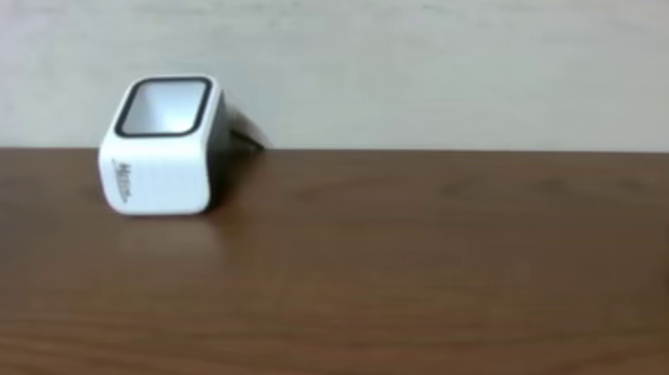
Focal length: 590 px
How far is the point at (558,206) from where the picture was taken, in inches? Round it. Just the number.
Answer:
19
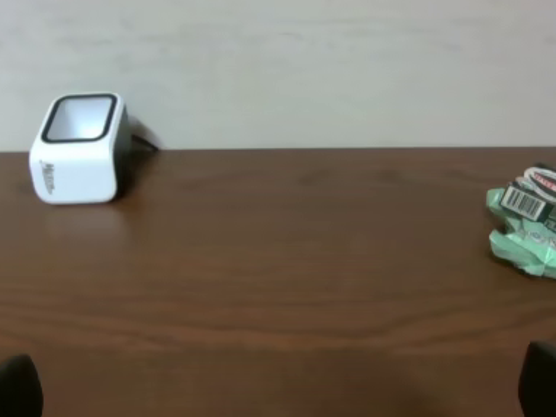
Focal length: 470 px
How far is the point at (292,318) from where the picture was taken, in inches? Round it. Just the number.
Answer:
14
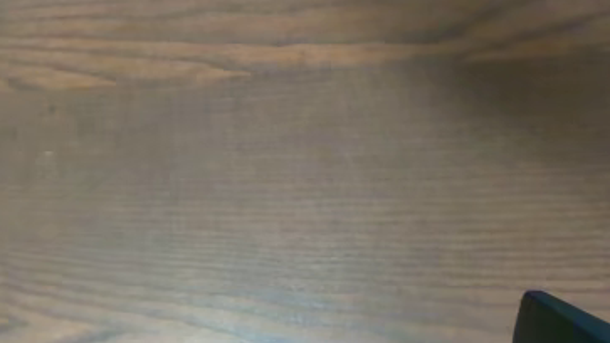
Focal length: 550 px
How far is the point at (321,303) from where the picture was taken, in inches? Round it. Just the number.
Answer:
14
